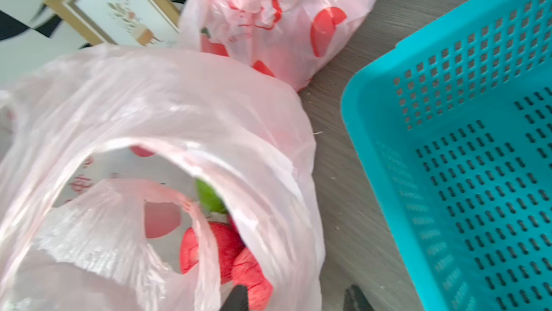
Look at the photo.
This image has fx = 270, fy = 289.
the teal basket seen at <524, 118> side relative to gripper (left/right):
right
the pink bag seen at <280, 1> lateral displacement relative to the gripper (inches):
left by 1.0
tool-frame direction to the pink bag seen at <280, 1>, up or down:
up
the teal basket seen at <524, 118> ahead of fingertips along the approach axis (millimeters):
179
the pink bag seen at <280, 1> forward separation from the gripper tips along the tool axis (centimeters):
24.5
